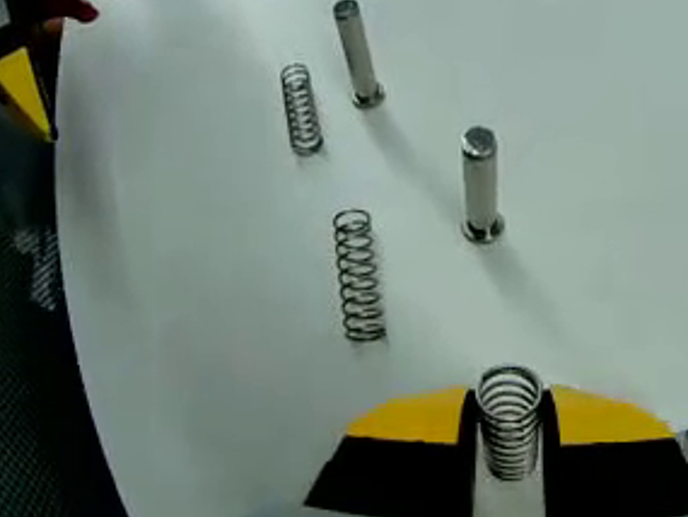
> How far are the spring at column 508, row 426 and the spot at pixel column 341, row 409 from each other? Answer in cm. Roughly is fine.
8 cm
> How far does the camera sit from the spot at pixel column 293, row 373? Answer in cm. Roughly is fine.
20 cm
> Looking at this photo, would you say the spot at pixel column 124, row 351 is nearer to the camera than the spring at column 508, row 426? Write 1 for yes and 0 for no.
0
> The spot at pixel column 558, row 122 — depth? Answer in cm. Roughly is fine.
21 cm
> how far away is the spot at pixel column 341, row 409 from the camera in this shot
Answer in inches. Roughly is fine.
7 in
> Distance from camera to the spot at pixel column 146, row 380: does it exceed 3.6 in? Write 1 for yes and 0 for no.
1
